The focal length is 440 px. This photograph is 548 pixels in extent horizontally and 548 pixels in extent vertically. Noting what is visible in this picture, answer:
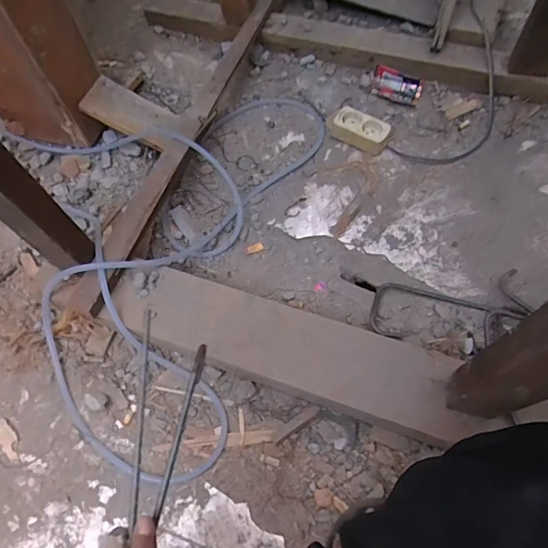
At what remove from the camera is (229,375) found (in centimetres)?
68.8

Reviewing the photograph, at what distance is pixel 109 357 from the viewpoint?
723 millimetres

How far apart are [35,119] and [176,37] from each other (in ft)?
1.27

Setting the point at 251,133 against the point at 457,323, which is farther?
the point at 251,133

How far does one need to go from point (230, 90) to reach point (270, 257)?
408 mm

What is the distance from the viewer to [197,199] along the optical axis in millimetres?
850

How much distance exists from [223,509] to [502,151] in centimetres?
79.6

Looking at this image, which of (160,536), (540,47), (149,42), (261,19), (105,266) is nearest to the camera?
(160,536)

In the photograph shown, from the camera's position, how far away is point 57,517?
0.62m

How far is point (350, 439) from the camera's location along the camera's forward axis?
636 mm

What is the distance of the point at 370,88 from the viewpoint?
921mm

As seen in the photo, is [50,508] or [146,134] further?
[146,134]

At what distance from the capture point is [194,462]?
2.120ft

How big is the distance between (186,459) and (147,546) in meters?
0.25

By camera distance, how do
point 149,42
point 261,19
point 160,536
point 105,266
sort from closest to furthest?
point 160,536 → point 105,266 → point 261,19 → point 149,42

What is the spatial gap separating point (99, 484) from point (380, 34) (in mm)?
1023

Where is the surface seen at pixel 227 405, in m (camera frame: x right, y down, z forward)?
(-0.073, 0.203, 0.680)

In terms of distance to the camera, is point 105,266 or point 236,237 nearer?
point 105,266

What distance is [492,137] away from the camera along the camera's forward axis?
85.6 centimetres

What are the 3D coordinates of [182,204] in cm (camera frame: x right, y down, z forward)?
(-17.7, -13.4, 84.9)

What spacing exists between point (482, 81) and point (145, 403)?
862mm

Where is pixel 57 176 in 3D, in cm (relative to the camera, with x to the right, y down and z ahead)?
(-44.7, -20.0, 90.6)

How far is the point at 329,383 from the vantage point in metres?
0.61
